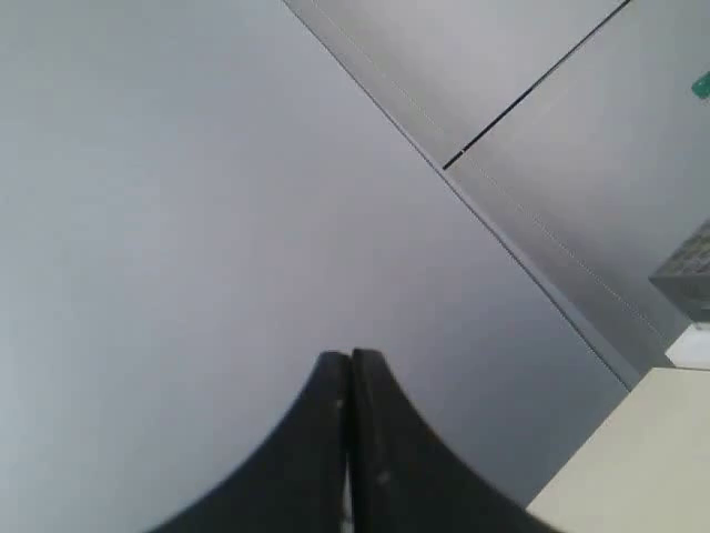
[request] Is the point at x=209, y=303 more than 1000 mm from where the picture was taken? True or false?
[reply] False
[request] depth check: the point at x=559, y=445 vs the point at x=254, y=502, which is farther
[reply] The point at x=559, y=445
[request] Which sits further from the lens, the point at x=49, y=143 or the point at x=662, y=69?
[reply] The point at x=662, y=69
[request] So is the point at x=93, y=179 further from the camera than 300 mm, would you say? True or false?
[reply] True
[request] Checking: how far is the point at x=93, y=179 from the point at x=209, y=303?
[reply] Roughly 230 mm
